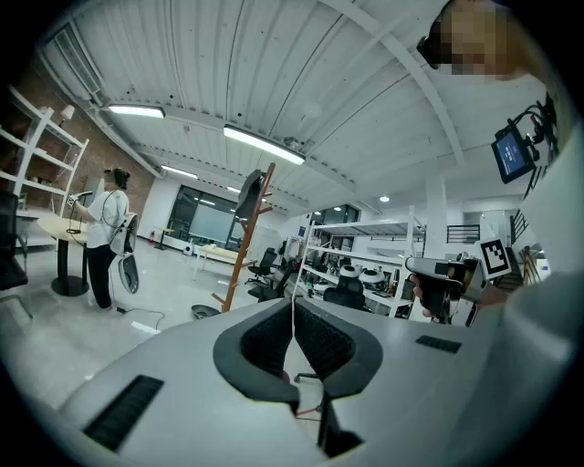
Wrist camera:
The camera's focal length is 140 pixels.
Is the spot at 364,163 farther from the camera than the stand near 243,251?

yep

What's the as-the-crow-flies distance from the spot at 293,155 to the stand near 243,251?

1.62 m

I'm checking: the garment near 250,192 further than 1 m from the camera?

nope

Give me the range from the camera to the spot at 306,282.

2.74 m

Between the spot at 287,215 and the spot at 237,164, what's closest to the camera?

the spot at 237,164

